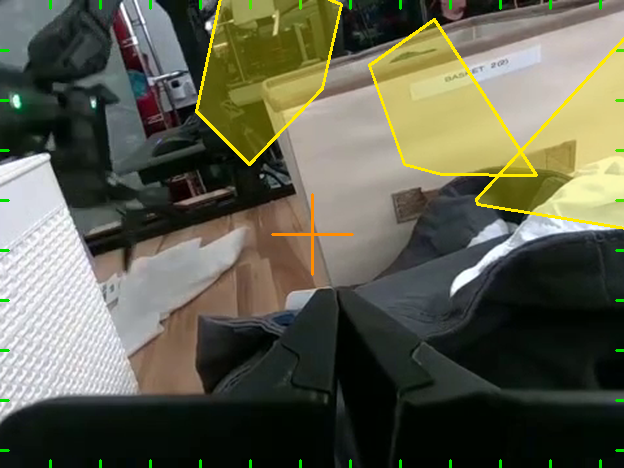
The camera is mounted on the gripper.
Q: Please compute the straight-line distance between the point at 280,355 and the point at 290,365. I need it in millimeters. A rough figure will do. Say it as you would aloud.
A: four millimetres
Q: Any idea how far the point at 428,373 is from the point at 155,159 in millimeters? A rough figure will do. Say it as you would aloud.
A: nine hundred three millimetres
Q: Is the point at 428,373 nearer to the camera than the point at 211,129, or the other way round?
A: the point at 428,373
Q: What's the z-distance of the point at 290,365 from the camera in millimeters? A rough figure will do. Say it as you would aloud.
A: sixty-five millimetres
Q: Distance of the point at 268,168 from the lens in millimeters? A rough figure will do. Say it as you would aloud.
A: seven hundred forty-three millimetres
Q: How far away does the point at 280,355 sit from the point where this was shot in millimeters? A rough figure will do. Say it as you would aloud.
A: sixty-eight millimetres
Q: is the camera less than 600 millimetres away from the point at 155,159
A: no
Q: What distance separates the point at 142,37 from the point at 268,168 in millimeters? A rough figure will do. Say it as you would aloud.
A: one thousand one hundred fifty-nine millimetres
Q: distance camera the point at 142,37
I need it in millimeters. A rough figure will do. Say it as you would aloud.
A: one thousand five hundred forty-six millimetres
